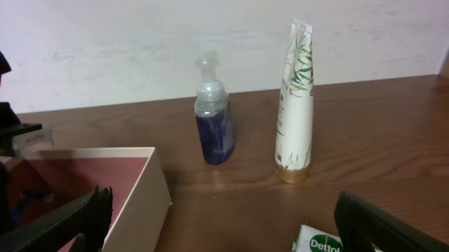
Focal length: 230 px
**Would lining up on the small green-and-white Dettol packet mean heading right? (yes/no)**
yes

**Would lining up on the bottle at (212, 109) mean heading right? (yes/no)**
no

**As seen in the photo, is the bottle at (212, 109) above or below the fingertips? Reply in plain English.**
The bottle at (212, 109) appears above the fingertips in the photo.

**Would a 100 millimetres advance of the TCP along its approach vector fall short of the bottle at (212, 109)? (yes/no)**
yes

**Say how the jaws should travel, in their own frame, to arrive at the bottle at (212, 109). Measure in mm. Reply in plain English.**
It's 15 millimetres to the left, 44 millimetres down and 234 millimetres forward.

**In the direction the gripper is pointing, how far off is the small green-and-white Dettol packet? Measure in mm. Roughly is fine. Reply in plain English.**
Looks like 79 millimetres.

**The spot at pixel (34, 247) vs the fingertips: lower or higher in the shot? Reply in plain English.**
The spot at pixel (34, 247) is lower in the shot.

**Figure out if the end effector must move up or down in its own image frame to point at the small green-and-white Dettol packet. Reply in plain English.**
Needs to go down.

